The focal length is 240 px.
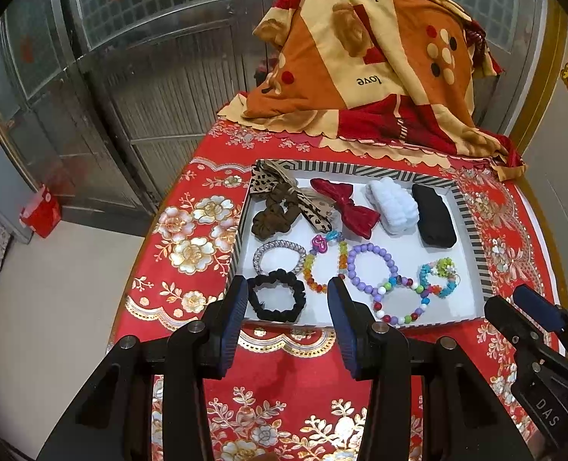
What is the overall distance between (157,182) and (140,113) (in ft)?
1.463

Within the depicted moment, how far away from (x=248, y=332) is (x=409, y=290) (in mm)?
199

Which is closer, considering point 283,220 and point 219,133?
point 283,220

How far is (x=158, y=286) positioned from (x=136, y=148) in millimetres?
973

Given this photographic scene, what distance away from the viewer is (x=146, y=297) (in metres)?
0.257

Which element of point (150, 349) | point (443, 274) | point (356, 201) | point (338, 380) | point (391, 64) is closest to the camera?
point (150, 349)

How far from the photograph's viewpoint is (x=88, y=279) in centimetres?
115.9

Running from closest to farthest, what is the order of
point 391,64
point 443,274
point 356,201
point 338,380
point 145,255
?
point 338,380
point 443,274
point 145,255
point 356,201
point 391,64

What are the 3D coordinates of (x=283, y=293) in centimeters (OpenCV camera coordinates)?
(0.0, 7.2, 26.4)

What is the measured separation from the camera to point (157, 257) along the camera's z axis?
286mm

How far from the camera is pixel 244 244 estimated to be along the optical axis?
11.37 inches

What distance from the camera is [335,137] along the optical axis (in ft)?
1.375

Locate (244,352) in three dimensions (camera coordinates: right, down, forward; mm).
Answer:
(-43, 133, 230)

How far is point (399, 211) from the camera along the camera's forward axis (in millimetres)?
283

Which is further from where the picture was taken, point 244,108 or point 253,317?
point 244,108

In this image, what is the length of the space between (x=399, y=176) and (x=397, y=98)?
0.230 metres

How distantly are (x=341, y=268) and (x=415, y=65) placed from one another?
48.3cm

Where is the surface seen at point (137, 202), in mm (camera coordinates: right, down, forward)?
(-877, -165, 1213)

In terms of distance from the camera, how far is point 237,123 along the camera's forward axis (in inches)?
18.43

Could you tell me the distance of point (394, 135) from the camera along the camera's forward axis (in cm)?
41.0

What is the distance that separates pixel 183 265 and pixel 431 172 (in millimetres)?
451

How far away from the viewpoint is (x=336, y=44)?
37.8cm

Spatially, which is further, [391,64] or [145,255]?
[391,64]
